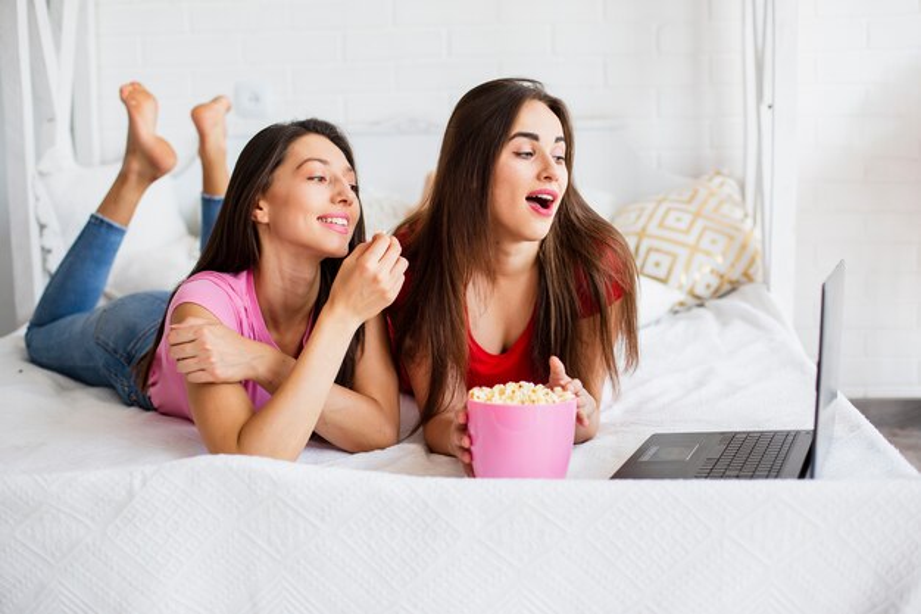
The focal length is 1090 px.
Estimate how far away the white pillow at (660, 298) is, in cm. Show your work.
Opposite edges: (642, 275), (642, 328)
True size ~ 11.4 cm
Size in pixels = 328 - 275 = 53 px
Depth = focal length * true size / size in pixels = 1090 * 11.4 / 53 = 234.5 cm
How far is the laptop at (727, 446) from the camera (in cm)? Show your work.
Opposite edges: (611, 479), (845, 266)
True size ~ 33.5 cm
Size in pixels = sqrt((845 - 611)**2 + (479 - 266)**2) = 316 px
Depth = focal length * true size / size in pixels = 1090 * 33.5 / 316 = 115.6 cm
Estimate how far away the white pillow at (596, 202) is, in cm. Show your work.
Opposite edges: (579, 188), (613, 215)
True size ~ 11.0 cm
Size in pixels = sqrt((613 - 579)**2 + (215 - 188)**2) = 43 px
Depth = focal length * true size / size in pixels = 1090 * 11.0 / 43 = 278.8 cm
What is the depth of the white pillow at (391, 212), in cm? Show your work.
Opposite edges: (362, 202), (415, 202)
True size ~ 12.9 cm
Size in pixels = 415 - 362 = 53 px
Depth = focal length * true size / size in pixels = 1090 * 12.9 / 53 = 265.3 cm
